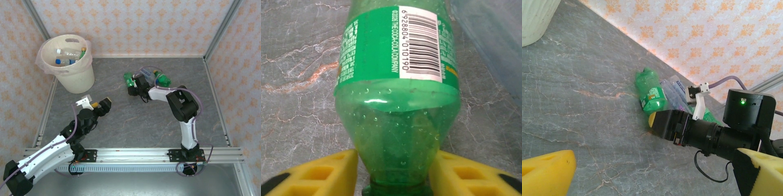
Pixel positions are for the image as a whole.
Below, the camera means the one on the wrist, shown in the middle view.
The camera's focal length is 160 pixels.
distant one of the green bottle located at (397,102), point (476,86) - point (476,86)
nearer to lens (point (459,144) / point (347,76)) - point (347,76)
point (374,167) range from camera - 0.069 m
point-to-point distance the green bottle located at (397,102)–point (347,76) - 0.023 m
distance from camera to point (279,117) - 0.141 m
